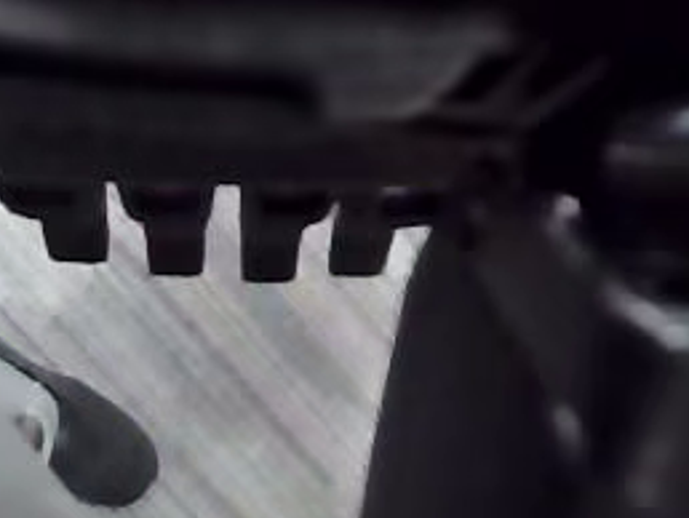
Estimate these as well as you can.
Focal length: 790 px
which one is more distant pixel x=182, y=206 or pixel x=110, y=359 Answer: Pixel x=110, y=359.
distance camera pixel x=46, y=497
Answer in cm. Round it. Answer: 13 centimeters.
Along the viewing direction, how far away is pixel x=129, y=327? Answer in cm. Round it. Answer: 59 centimeters.
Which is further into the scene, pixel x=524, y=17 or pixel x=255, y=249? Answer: Pixel x=255, y=249.
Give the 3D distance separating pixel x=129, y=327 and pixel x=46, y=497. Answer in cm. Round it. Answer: 48 centimeters.
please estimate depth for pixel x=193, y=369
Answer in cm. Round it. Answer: 61 centimeters.
